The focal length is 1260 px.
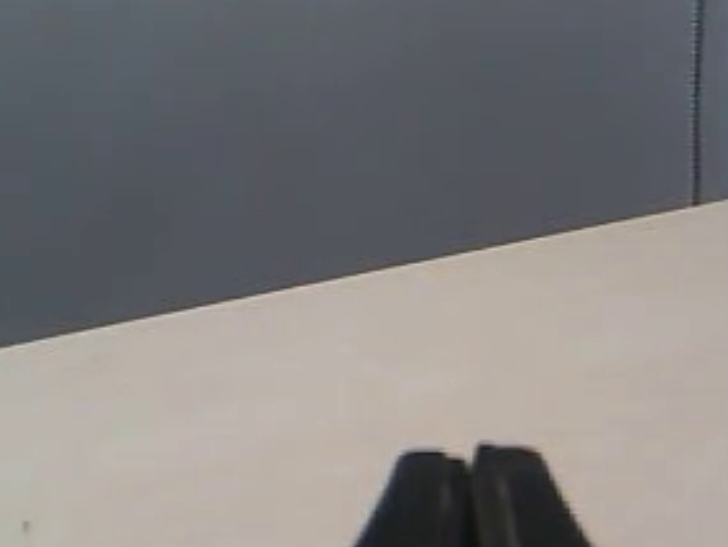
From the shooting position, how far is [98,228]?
944 mm

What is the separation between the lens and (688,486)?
490 mm

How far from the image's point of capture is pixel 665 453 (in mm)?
511

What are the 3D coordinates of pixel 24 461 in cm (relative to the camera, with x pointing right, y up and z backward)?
(-15.0, -8.3, -58.6)

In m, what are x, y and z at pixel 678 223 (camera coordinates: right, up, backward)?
(0.179, 0.028, -0.707)

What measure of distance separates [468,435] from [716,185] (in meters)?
0.483

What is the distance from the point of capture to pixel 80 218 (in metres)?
0.938

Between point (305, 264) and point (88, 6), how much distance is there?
245 mm

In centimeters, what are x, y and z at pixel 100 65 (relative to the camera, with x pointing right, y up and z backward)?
(-18.1, 14.5, -88.7)

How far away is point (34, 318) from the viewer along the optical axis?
97.3cm

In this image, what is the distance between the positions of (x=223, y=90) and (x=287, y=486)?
430 mm

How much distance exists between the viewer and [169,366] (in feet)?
2.118

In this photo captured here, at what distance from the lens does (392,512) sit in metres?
0.102

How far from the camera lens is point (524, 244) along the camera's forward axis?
0.713m

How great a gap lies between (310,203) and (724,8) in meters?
0.335

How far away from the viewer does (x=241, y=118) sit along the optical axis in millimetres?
909

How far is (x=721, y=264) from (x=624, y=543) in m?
0.235

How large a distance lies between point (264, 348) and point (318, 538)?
0.164 m
